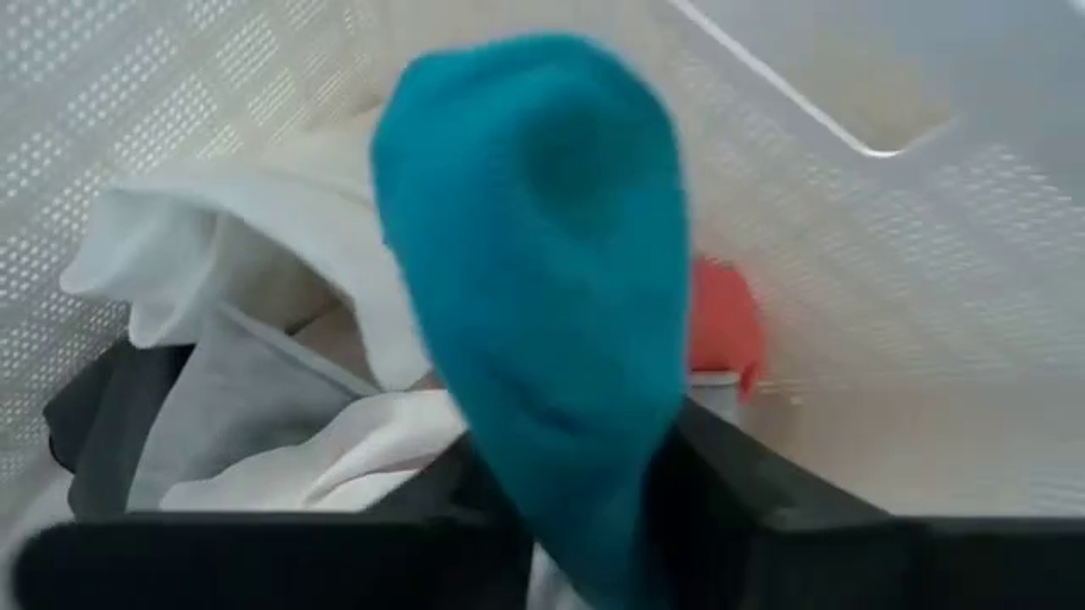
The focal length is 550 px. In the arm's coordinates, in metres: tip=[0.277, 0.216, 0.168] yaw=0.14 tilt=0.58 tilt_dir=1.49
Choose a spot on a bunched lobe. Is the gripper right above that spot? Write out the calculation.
Bunched lobe: pixel (534, 290)
Spot straight below the gripper: (597, 405)
Offset right in the picture ≈ -0.019 m
Offset up in the picture ≈ 0.012 m
Picture right, in the arm's axes = (cos(yaw), sin(yaw)) = (cos(0.14), sin(0.14)) = (0.990, 0.140)
Picture up, in the arm's axes = (-sin(yaw), cos(yaw)) = (-0.140, 0.990)
Move = offset right * picture right + offset up * picture up = -0.019 * (0.990, 0.140) + 0.012 * (-0.140, 0.990) = (-0.020, 0.009) m
New position = tip + move = (0.277, 0.216) + (-0.020, 0.009) = (0.257, 0.225) m
Distance to move = sqrt((-0.020)^2 + 0.009^2) = 0.022 m
Lined up (within 0.02 m)? 0.022 >= 0.02, so no
